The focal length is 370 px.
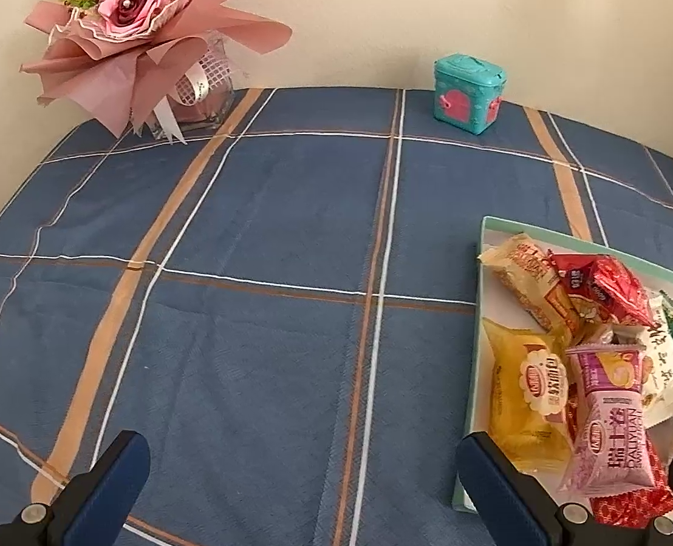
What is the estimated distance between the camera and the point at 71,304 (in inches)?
11.77

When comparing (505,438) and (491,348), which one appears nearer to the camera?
(505,438)

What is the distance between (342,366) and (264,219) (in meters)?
0.166

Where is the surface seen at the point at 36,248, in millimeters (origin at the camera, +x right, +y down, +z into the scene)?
(-376, -48, 362)

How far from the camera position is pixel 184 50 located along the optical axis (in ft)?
1.010

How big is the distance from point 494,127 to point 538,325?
0.308m

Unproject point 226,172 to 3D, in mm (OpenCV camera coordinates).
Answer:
(-121, -117, 400)

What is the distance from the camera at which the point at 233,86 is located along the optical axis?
552 millimetres

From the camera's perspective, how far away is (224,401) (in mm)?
238

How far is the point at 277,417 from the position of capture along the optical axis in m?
0.231

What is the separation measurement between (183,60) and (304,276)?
0.848 ft

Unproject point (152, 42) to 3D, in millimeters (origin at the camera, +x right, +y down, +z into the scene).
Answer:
(-193, -271, 324)

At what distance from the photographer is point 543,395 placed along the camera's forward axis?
7.07 inches

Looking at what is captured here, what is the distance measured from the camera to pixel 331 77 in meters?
0.527

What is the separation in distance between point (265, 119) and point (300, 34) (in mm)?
160

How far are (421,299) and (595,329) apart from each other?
137 mm

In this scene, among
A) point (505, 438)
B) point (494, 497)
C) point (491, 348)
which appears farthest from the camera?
point (491, 348)

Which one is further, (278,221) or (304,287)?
(278,221)

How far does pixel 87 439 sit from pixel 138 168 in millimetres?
353

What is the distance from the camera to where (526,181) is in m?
0.371

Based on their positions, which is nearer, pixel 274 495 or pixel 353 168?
pixel 274 495

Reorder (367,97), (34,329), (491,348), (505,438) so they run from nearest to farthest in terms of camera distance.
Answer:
(505,438), (491,348), (34,329), (367,97)

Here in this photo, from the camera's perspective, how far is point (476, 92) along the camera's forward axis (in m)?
0.388
